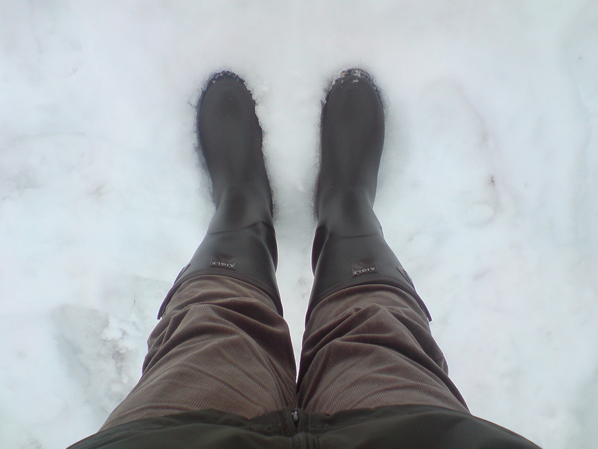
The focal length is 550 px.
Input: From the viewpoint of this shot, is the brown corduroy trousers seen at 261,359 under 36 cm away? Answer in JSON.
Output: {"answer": false}
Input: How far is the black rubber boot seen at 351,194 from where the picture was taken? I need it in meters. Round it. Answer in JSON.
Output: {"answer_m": 0.94}
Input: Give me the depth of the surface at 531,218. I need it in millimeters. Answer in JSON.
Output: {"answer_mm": 921}
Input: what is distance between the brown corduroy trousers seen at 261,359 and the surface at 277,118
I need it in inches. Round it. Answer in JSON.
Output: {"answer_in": 21}
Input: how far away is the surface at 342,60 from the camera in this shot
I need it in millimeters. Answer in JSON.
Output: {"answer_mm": 998}
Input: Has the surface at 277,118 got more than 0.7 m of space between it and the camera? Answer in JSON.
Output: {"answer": true}
